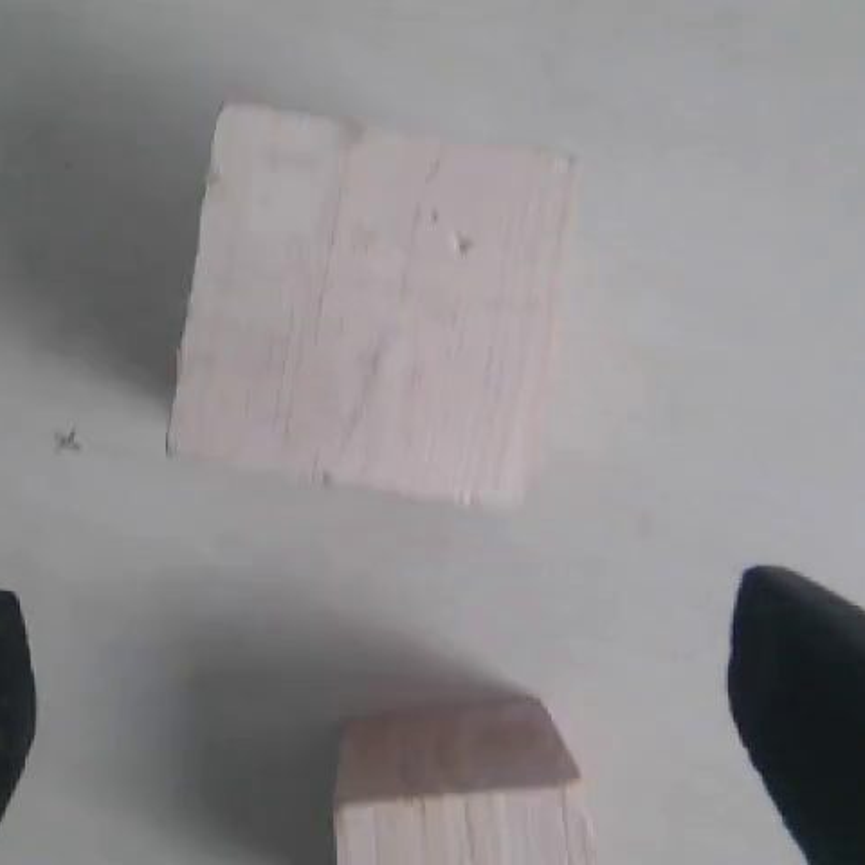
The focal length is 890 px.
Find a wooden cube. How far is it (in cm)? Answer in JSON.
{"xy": [370, 334], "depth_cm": 18.4}
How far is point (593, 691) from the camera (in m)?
0.265
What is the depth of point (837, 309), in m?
0.262
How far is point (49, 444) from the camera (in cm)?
26.9
